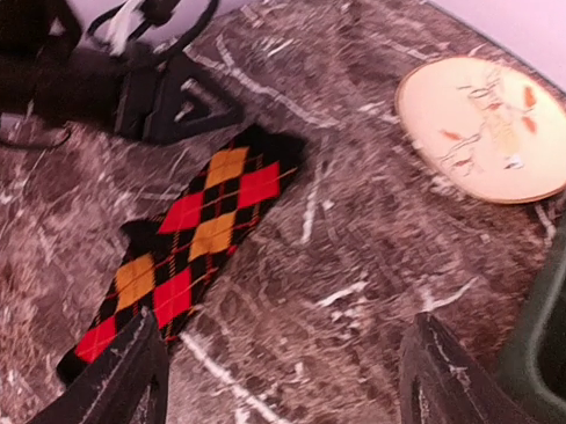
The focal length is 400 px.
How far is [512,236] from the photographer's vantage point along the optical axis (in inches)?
12.25

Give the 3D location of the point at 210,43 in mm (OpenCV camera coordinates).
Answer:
(-96, -223, 489)

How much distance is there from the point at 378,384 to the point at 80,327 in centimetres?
24.3

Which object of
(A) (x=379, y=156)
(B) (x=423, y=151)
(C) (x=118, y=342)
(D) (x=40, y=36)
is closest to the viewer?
(C) (x=118, y=342)

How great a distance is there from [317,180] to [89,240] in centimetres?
21.9

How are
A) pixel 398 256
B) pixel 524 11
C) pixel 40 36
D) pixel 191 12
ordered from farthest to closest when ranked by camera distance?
pixel 191 12 → pixel 524 11 → pixel 398 256 → pixel 40 36

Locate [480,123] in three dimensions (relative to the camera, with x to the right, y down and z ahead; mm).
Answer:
(203, -90, 367)

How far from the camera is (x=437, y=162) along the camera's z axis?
33.4cm

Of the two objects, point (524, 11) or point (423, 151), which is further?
point (524, 11)

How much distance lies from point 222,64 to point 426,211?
298 mm

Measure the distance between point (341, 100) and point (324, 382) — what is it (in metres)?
0.28

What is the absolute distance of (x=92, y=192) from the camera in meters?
0.37

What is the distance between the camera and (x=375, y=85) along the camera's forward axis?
42.1 centimetres

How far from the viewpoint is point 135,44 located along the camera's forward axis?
23.3 centimetres

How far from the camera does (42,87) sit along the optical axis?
209 millimetres

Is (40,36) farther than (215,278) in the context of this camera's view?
No

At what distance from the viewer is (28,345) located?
0.951ft

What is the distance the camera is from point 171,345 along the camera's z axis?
11.34 inches

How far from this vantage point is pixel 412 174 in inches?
13.92

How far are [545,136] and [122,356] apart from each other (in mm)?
430

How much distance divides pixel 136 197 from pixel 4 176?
0.20 metres

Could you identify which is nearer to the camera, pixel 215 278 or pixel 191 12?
pixel 215 278

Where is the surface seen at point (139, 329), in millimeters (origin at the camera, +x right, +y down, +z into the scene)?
(-28, 23, 72)
